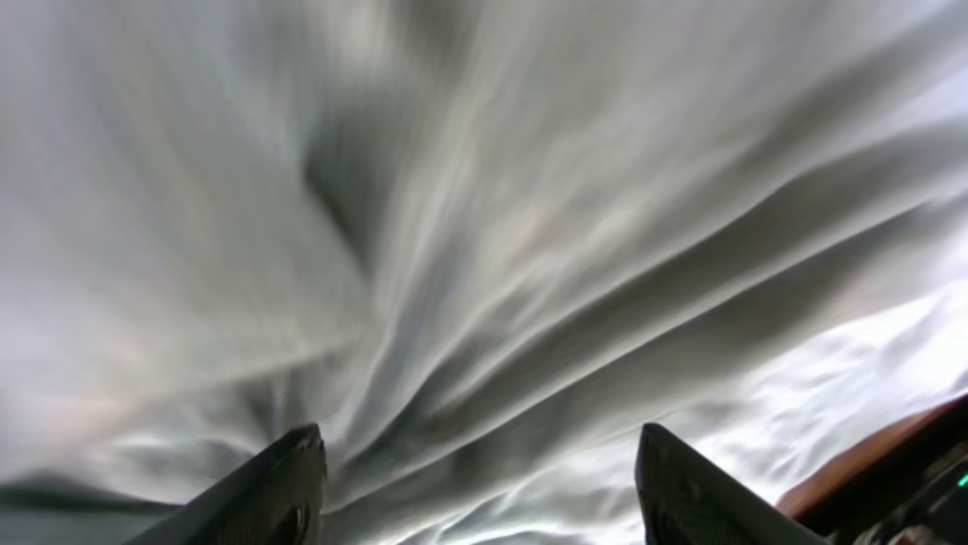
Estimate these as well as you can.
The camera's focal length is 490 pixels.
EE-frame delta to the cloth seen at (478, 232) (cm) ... 0.0 left, then 3.5 up, then 2.3 forward
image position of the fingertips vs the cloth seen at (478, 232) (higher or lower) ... lower
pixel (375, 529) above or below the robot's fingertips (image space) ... below
